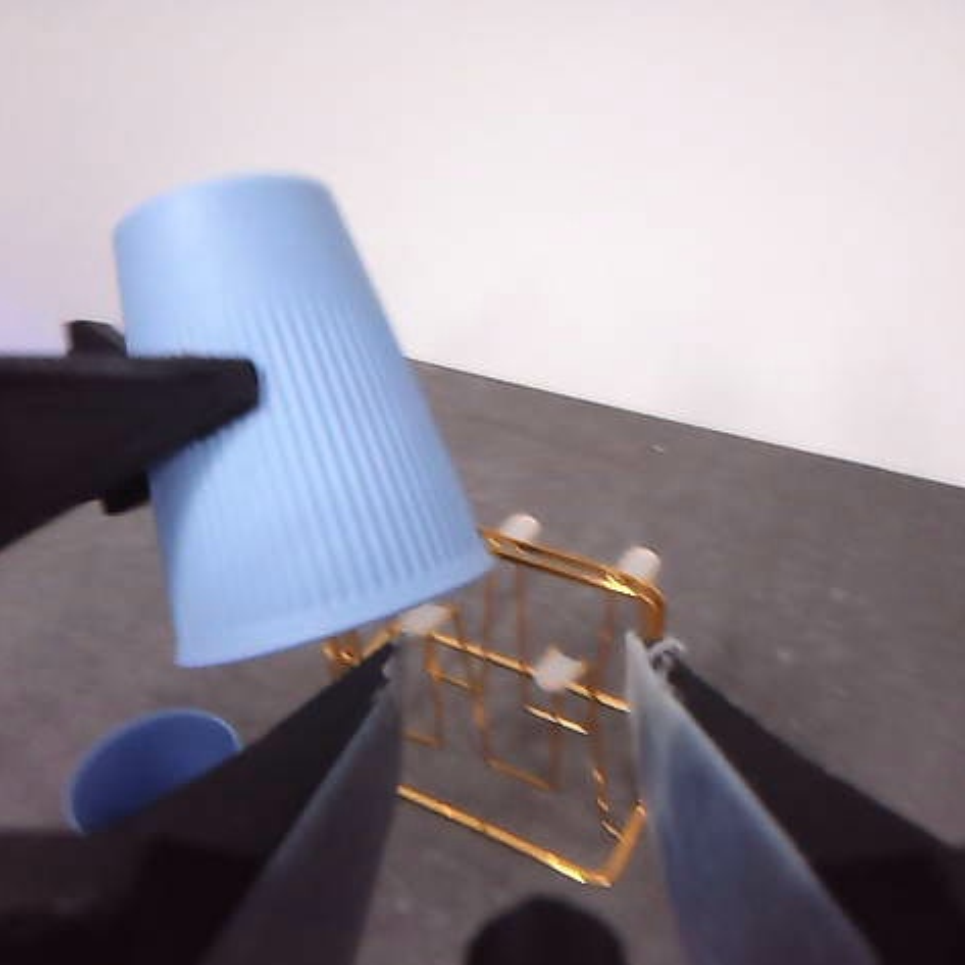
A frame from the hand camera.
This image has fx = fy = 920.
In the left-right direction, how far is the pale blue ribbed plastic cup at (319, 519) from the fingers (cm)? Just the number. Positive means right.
-4.7
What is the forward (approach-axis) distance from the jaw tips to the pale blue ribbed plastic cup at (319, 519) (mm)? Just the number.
71
